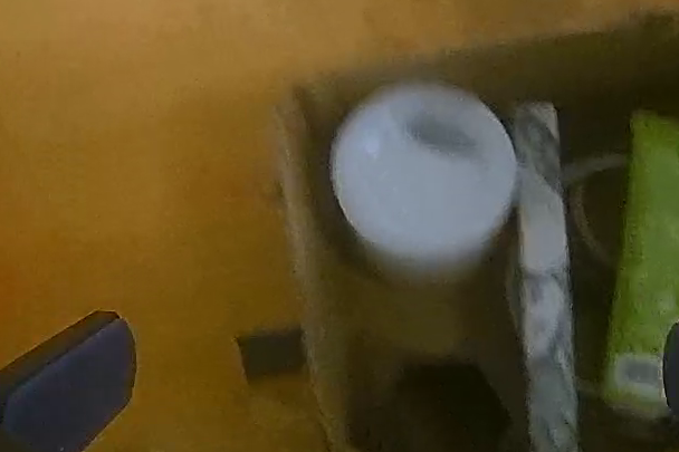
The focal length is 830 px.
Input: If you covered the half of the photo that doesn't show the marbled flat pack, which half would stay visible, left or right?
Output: Right
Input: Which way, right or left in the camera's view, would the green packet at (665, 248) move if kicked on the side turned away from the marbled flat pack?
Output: Left
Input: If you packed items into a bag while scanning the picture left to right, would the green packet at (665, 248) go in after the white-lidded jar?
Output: Yes
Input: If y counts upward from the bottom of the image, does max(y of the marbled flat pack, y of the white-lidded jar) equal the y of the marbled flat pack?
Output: No
